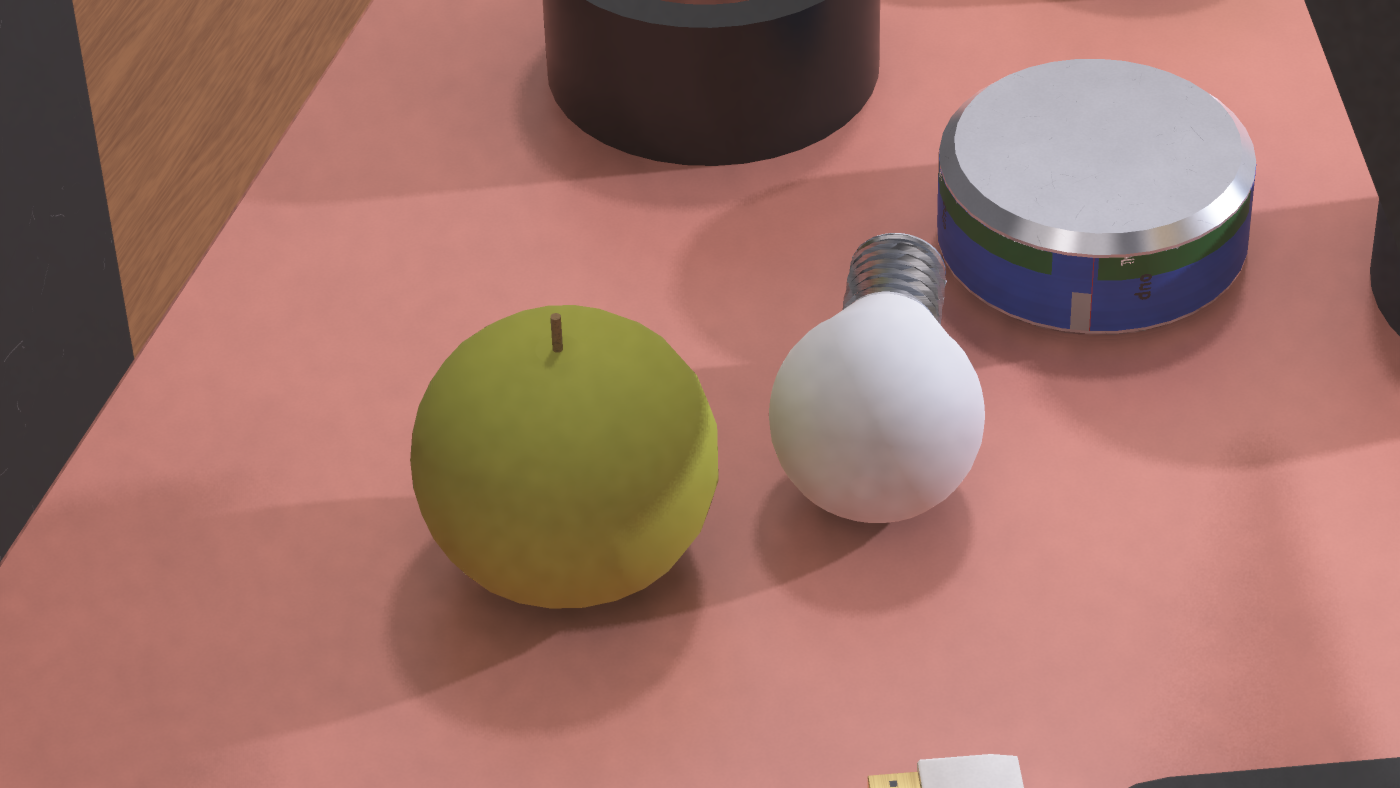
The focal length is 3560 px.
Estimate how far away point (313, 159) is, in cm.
101.8
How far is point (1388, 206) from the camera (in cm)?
80.0
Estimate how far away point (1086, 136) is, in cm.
95.9
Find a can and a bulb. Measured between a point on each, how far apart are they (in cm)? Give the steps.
Can: pixel (1095, 196), depth ≈ 94.0 cm
Bulb: pixel (880, 393), depth ≈ 86.3 cm
Gap across the image ≈ 8.0 cm
Depth gap = 94.0 − 86.3 = 7.7 cm
Total distance = √(gap across the image² + depth gap²) = √(8.0² + 7.7²) = 11.1 cm
